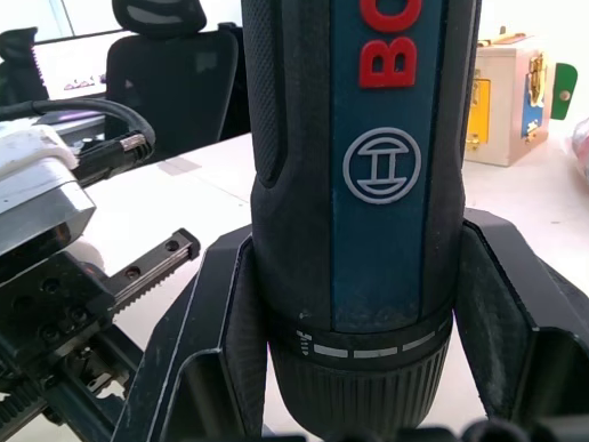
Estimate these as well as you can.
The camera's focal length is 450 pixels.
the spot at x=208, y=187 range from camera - 21.1 inches
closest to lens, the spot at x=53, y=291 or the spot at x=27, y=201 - the spot at x=27, y=201
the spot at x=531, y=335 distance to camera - 2.3 inches
